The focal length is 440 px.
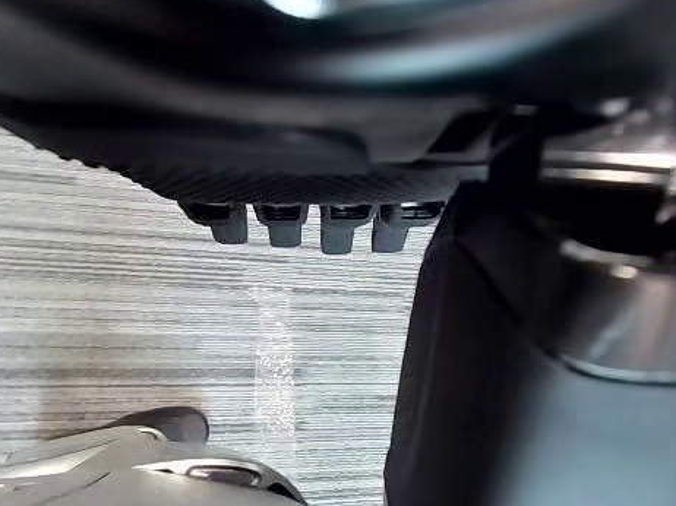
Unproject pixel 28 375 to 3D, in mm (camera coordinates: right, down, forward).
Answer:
(-338, 133, 449)

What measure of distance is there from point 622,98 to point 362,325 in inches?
21.37

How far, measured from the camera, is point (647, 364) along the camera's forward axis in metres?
0.038

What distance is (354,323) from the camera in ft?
1.877

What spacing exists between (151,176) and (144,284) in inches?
19.03

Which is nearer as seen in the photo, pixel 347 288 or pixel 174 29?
pixel 174 29

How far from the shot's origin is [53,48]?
0.045m

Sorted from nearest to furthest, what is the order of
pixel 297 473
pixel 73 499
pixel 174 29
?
1. pixel 174 29
2. pixel 73 499
3. pixel 297 473

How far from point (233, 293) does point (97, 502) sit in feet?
1.449

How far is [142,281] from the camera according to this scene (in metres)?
0.503

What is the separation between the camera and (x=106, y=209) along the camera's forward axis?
0.508 meters

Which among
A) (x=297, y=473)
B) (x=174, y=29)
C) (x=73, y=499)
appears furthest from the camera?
(x=297, y=473)

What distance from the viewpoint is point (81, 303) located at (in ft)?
1.569

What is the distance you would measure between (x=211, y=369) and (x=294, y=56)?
510mm

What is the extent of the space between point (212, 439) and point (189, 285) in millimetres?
184

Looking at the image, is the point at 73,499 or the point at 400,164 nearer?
the point at 400,164

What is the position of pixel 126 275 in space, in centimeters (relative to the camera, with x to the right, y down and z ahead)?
(-25.0, 2.7, 49.9)

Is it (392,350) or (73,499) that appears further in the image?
(392,350)

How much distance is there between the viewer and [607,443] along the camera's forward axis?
0.040m

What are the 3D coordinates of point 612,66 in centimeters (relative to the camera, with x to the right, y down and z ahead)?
(2.5, -1.7, 4.2)

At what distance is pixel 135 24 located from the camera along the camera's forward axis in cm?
4.3

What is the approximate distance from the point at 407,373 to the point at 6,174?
58.5cm

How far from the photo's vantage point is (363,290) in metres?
0.585
